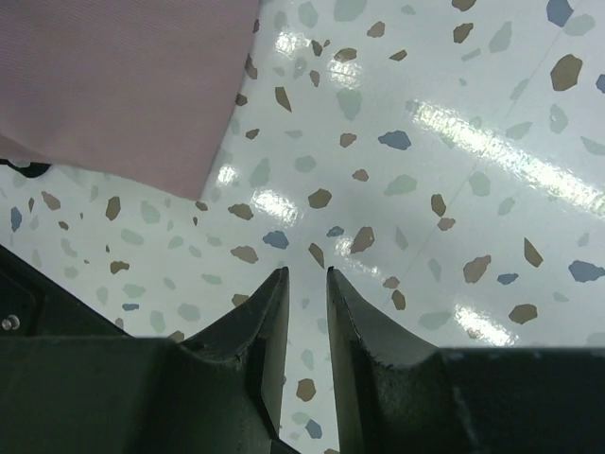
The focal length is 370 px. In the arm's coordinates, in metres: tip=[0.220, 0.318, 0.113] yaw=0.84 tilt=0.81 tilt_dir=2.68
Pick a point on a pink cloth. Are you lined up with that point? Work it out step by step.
Pink cloth: at (120, 87)
Where the gripper would land if lowered straight down: (348, 244)
Error right in the picture ≈ -0.151 m
Error up in the picture ≈ 0.104 m
Picture right, in the arm's axes = (cos(yaw), sin(yaw)) = (cos(0.84), sin(0.84)) = (0.667, 0.745)
Picture up, in the arm's axes = (-sin(yaw), cos(yaw)) = (-0.745, 0.667)
Move = error right × picture right + error up × picture up = -0.151 × (0.667, 0.745) + 0.104 × (-0.745, 0.667) = (-0.178, -0.043) m
Goal = tip + move = (0.220, 0.318) + (-0.178, -0.043) = (0.042, 0.275) m
Length of the move = √((-0.178)² + (-0.043)²) = 0.183 m
Lined up (within 0.02 m)? 0.183 ≥ 0.02, so no
